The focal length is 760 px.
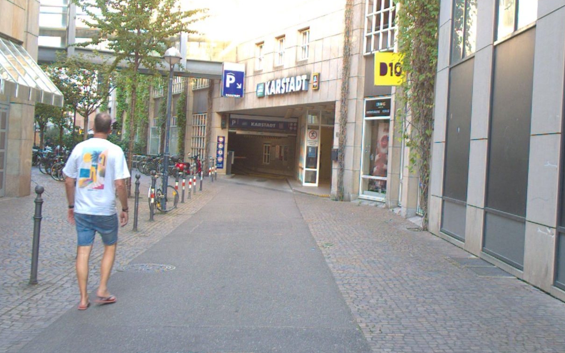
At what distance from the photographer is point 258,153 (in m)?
47.3

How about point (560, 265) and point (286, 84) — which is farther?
point (286, 84)

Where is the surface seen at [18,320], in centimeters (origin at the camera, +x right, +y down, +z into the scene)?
(-242, 126, 695)

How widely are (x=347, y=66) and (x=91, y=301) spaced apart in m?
19.0

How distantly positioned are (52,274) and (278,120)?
3066 centimetres

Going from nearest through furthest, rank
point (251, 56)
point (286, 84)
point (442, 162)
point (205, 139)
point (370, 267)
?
1. point (370, 267)
2. point (442, 162)
3. point (286, 84)
4. point (251, 56)
5. point (205, 139)

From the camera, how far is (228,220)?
1713 cm

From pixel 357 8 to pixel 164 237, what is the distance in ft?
44.7

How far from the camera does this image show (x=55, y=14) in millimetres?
36201

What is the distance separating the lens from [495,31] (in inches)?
448

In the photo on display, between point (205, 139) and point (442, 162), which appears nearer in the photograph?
point (442, 162)

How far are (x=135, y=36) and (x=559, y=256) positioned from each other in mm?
16975

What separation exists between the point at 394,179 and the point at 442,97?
7.19 metres

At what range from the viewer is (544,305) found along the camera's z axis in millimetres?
7811

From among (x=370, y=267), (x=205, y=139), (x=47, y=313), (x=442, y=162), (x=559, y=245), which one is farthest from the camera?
(x=205, y=139)

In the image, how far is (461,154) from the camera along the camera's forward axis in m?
13.5

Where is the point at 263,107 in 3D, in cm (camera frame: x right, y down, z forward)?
(-83, -287, 3275)

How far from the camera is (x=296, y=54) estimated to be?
1164 inches

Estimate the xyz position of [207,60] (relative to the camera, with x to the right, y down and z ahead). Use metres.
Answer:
(-3.60, -5.31, 35.98)

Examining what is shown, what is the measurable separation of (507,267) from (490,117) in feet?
7.60

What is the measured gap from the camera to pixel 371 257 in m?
11.3

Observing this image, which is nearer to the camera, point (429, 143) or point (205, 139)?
point (429, 143)

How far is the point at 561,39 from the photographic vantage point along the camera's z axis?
8.69 metres
